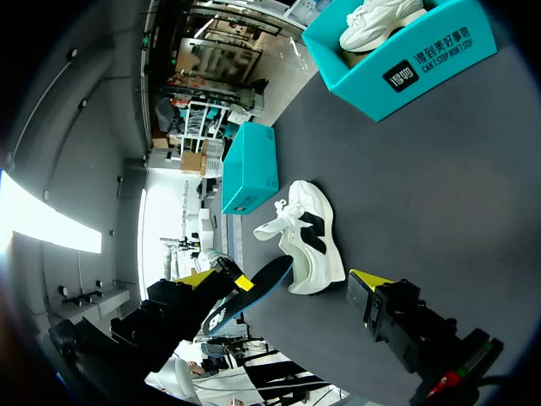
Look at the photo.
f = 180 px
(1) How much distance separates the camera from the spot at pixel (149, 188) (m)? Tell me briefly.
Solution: The spot at pixel (149, 188) is at a depth of 4.26 meters.
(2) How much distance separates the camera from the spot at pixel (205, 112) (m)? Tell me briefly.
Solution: The spot at pixel (205, 112) is at a depth of 3.08 meters.
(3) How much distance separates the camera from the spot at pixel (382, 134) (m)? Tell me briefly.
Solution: The spot at pixel (382, 134) is at a depth of 0.29 meters.
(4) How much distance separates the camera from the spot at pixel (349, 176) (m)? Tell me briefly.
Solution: The spot at pixel (349, 176) is at a depth of 0.37 meters.
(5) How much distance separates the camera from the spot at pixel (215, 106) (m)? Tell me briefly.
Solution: The spot at pixel (215, 106) is at a depth of 2.98 meters.
